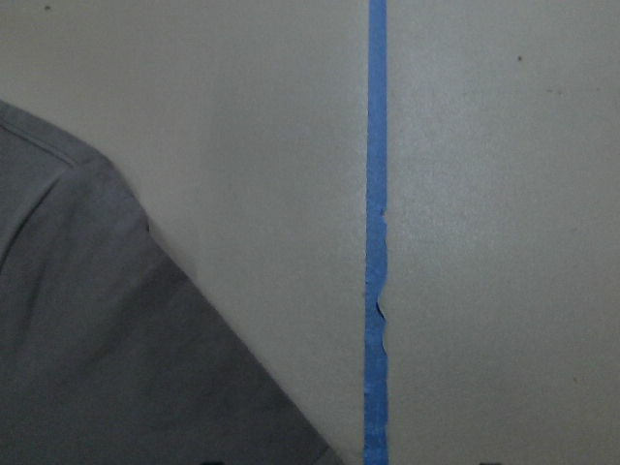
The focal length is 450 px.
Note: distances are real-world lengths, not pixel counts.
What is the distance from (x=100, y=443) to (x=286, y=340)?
92mm

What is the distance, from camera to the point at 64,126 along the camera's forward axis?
0.261 meters

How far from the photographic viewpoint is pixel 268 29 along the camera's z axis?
0.881 feet

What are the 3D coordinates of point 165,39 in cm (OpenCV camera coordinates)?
(-9.0, -11.8, 27.5)

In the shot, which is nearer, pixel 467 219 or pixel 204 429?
pixel 204 429

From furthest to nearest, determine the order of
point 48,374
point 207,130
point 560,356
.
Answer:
1. point 207,130
2. point 48,374
3. point 560,356

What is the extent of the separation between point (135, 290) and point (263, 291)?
6.4 centimetres

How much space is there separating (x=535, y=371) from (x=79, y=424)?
0.654ft

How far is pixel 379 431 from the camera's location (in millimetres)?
186

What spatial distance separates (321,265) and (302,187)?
0.141 feet

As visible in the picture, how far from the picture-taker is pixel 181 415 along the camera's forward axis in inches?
7.73

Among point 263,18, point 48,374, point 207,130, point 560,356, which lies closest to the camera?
point 560,356

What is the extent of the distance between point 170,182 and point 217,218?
1.39 inches

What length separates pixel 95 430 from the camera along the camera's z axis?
0.650ft

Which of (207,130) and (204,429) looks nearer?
(204,429)

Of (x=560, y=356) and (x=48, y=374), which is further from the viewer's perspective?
(x=48, y=374)

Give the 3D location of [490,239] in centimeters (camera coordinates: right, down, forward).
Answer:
(8.4, 0.4, 20.9)

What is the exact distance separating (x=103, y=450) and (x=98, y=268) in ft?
0.277

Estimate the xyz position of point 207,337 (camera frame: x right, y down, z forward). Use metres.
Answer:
(-0.048, 0.049, 0.207)

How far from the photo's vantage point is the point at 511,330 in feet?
0.636

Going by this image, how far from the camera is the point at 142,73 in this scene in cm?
26.7

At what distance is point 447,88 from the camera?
0.240 meters

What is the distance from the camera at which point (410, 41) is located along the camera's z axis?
25.4 centimetres
